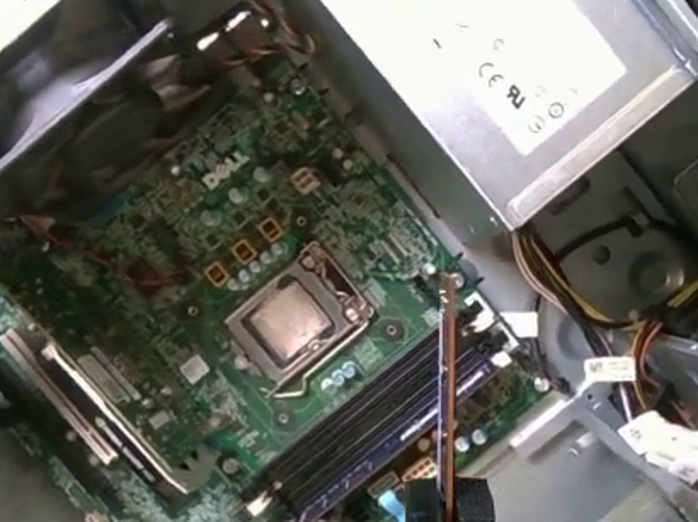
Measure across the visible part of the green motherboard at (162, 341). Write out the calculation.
Real span ≈ 24.3 cm
Opposite edges: (33, 452), (375, 162)
Apparent span = √((375 - 33)² + (452 - 162)²) = 448 px
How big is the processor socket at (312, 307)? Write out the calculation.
Real span ≈ 6.7 cm
Opposite edges: (252, 360), (347, 277)
Apparent span = √((347 - 252)² + (360 - 277)²) = 126 px
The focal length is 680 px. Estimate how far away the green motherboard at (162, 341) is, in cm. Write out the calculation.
Depth = focal length × real span / apparent span = 680 × 24.3 / 448 = 36.9 cm
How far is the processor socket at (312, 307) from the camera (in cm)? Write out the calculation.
Depth = focal length × real span / apparent span = 680 × 6.7 / 126 = 36.2 cm
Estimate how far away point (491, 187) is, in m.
0.215
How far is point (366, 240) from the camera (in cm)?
35.8
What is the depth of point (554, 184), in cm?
21.5
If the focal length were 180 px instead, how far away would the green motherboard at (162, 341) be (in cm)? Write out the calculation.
Depth = focal length × real span / apparent span = 180 × 24.3 / 448 = 9.8 cm
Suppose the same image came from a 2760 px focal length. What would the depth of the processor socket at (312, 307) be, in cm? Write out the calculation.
Depth = focal length × real span / apparent span = 2760 × 6.7 / 126 = 146.8 cm
